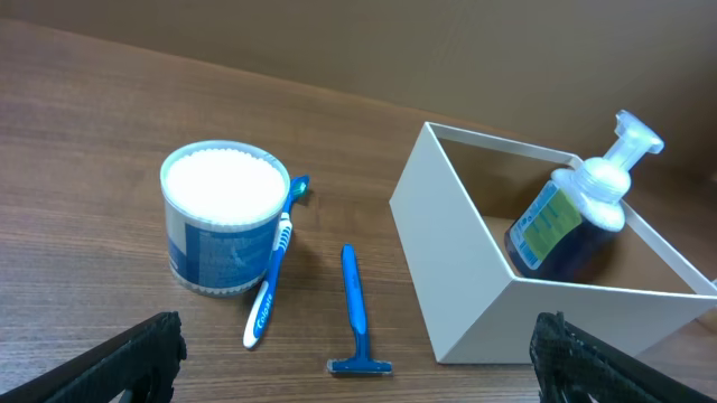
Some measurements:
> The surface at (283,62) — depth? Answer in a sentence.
The z-distance from the camera to the surface at (283,62) is 0.555 m.
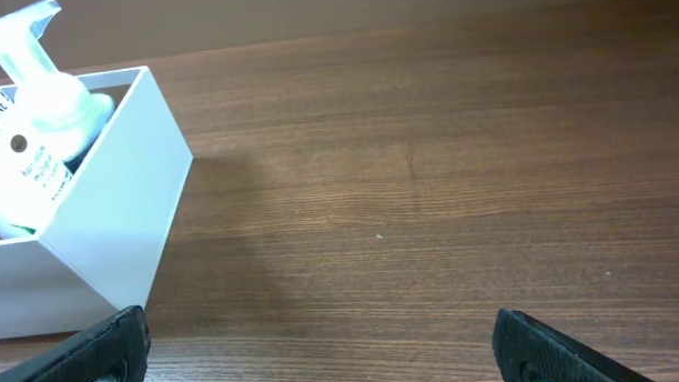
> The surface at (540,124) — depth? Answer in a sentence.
The z-distance from the camera to the surface at (540,124) is 0.357 m.
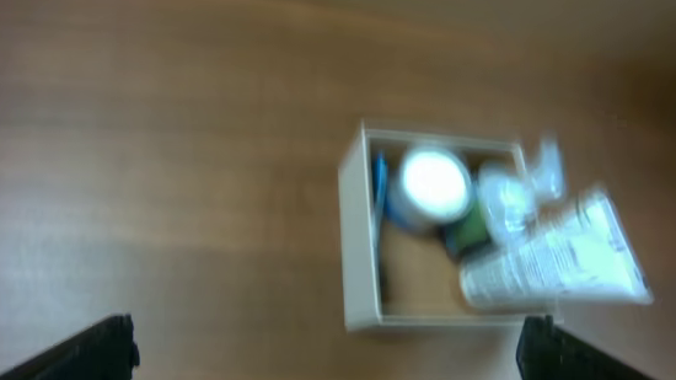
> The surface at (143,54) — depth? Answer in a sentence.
The z-distance from the camera to the surface at (143,54) is 0.495 m.
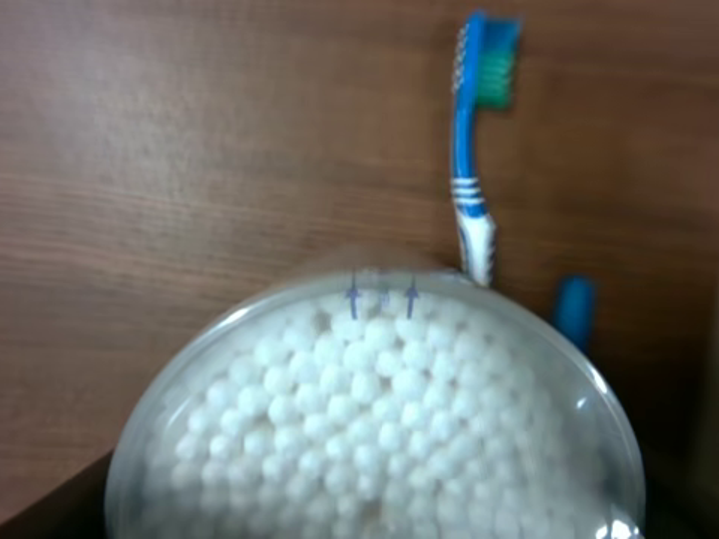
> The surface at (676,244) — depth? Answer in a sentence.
The z-distance from the camera to the surface at (676,244) is 0.182 m.
